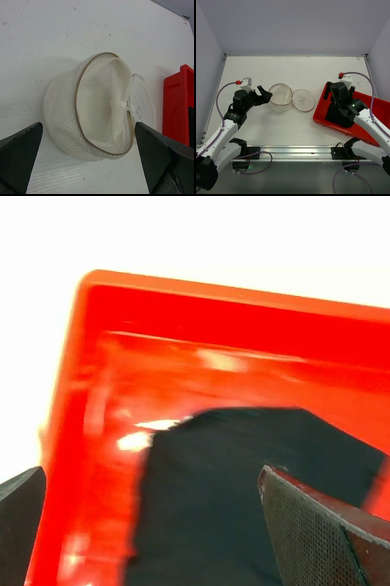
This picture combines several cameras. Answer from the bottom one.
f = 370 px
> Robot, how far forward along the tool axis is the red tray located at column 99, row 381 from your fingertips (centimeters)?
approx. 15.8cm
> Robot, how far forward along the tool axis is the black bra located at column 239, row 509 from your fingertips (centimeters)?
approx. 5.9cm
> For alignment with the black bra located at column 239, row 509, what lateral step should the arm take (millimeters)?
right: 75mm
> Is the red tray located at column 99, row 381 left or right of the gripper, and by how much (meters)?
left: 0.047m
